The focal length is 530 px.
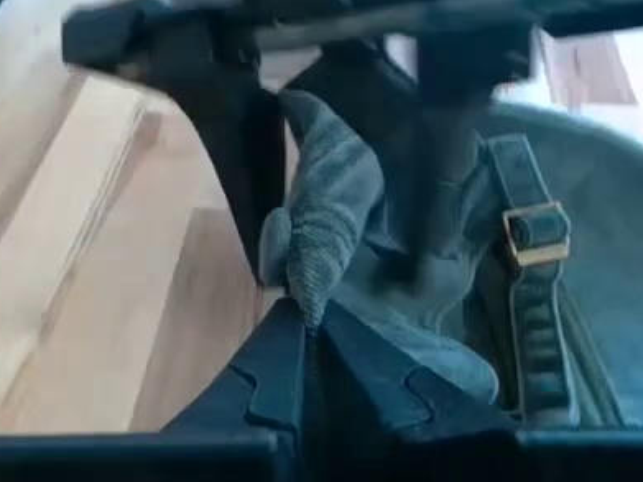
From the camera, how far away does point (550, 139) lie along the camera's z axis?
22.8 centimetres

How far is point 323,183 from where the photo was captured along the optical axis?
13.2 cm

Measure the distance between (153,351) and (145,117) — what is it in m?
0.140

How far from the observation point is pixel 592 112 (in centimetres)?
29.1

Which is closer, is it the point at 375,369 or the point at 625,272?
the point at 375,369

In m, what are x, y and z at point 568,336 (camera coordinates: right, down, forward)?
(0.082, 0.032, 0.190)

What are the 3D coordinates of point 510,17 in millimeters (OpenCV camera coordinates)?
(47, -57, 139)

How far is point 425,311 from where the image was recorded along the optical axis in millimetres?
166

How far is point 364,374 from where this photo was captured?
0.074 metres

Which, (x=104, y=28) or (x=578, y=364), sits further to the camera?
(x=578, y=364)

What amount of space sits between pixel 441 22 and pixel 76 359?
0.177 m

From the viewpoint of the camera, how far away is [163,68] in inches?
6.22

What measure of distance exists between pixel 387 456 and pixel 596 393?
0.144 m

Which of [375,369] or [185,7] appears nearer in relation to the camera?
[375,369]

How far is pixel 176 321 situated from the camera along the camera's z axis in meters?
0.215

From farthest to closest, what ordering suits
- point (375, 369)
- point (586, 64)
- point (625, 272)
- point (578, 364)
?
point (586, 64)
point (625, 272)
point (578, 364)
point (375, 369)

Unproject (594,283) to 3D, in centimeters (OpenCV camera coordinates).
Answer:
(9.8, 1.5, 20.6)

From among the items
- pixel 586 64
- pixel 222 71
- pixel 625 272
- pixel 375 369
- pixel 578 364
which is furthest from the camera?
pixel 586 64

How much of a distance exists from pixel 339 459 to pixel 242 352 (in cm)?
2.3

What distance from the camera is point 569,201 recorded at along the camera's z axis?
0.728 ft

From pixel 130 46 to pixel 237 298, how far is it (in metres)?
0.108

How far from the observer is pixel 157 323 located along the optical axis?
8.45 inches

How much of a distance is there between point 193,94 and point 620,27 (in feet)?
0.416
